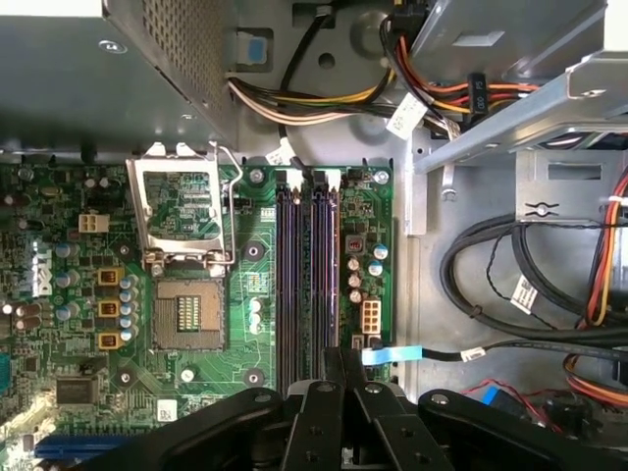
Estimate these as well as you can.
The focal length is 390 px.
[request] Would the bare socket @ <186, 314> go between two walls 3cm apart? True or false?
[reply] false
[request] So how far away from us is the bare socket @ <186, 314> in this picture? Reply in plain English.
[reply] From the lens, the bare socket @ <186, 314> is about 0.225m away.
